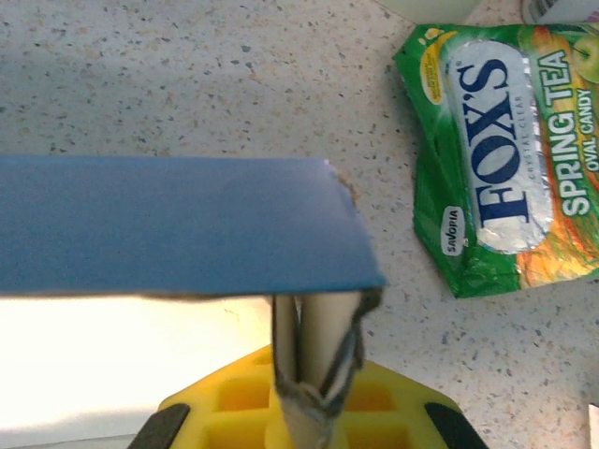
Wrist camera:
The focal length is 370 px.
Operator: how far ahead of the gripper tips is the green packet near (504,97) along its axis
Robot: Close to 10.3 centimetres.
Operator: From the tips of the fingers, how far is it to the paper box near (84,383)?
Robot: roughly 10.3 centimetres
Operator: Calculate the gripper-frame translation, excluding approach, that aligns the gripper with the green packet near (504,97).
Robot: It needs 8.9 centimetres to the right and 5.3 centimetres up.
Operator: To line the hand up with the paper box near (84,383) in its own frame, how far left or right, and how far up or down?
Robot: To center the paper box near (84,383) on the tool axis, the gripper moves 8.7 centimetres to the left and 4.6 centimetres down.
